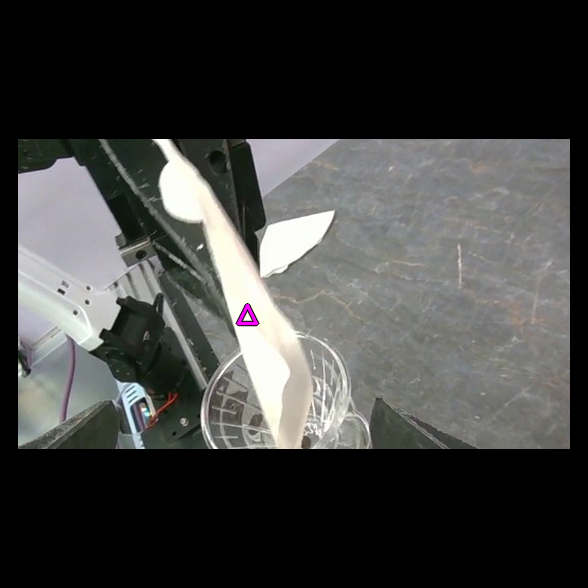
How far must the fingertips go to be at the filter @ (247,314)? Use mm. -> It measures 31 mm.
